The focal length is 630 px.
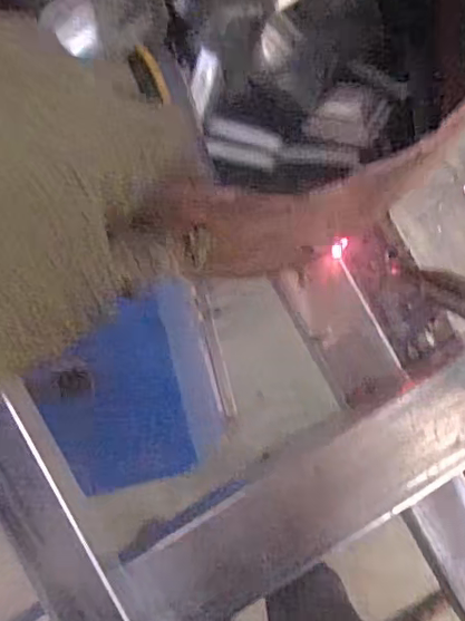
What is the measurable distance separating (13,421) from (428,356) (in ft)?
0.761

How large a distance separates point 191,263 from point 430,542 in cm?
23.2

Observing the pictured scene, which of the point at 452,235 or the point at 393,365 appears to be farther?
the point at 452,235

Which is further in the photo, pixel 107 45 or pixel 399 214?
pixel 399 214

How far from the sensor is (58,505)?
0.947 feet

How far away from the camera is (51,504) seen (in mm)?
287

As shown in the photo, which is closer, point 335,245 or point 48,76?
point 48,76

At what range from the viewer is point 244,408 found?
1.120 metres

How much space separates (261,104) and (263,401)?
33.43 inches

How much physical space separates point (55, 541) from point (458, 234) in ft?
3.281

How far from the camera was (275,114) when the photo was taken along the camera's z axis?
12.95 inches

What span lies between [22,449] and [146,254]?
0.387ft

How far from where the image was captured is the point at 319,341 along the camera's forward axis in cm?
36.9

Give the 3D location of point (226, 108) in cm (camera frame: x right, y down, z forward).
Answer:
(-0.3, -10.7, 33.1)

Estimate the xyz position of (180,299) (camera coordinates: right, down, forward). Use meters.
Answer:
(-0.076, -0.017, 0.926)

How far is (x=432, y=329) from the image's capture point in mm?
371

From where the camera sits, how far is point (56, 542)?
28.5 cm

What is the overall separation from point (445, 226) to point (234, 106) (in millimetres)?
884

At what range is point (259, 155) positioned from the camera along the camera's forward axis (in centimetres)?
32.6

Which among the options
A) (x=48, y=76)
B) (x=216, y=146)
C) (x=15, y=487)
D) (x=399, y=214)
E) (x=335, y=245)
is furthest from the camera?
(x=399, y=214)

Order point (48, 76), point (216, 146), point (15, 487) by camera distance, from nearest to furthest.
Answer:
point (48, 76) → point (15, 487) → point (216, 146)

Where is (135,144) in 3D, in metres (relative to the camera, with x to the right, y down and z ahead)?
(-0.030, -0.051, 0.194)

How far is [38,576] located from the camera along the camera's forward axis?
284mm
